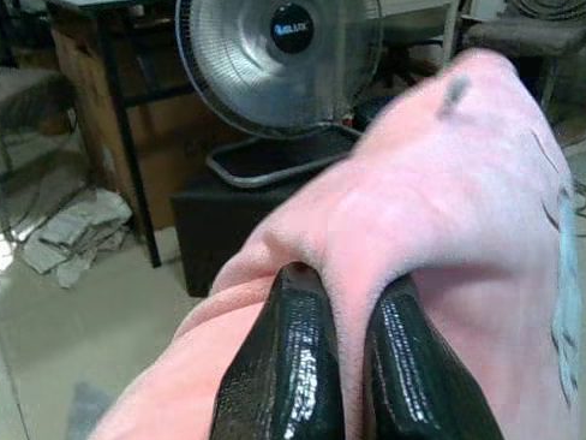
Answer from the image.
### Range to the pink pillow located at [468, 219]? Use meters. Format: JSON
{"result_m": 0.110}

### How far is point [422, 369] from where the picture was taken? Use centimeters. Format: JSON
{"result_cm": 6.4}

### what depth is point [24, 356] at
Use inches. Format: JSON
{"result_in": 42.1}

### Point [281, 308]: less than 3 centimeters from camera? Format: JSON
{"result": false}

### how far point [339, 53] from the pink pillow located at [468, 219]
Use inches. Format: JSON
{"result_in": 39.5}

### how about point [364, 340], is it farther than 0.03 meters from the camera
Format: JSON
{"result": true}

